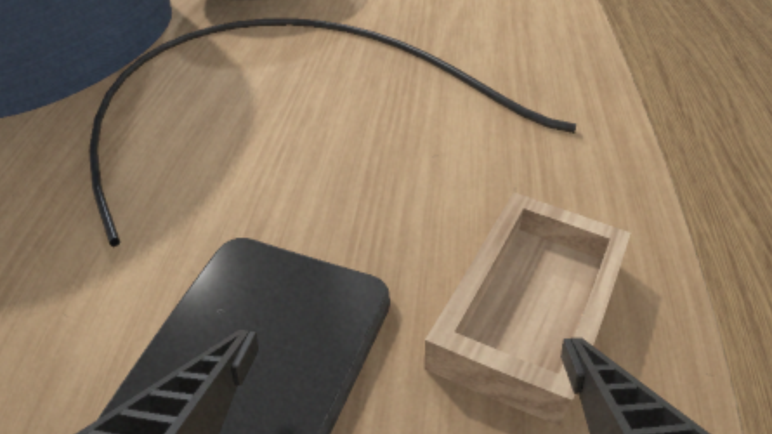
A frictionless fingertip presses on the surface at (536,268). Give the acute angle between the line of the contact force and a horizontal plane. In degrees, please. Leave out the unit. 90
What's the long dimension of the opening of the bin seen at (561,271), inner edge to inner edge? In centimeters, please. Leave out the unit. 6
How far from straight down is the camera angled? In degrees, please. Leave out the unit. 45
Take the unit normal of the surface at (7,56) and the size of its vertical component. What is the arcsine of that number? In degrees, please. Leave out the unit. 2
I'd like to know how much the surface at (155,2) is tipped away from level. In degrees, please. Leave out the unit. 88
